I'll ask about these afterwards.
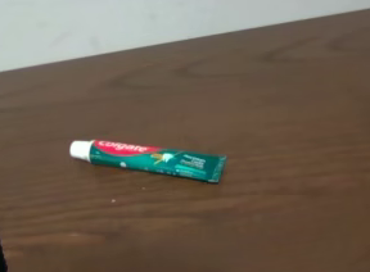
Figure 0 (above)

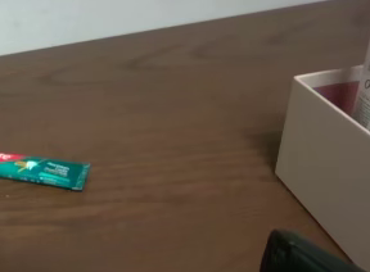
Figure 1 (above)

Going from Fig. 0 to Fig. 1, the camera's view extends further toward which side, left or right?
right
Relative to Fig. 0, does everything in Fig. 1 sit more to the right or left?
left
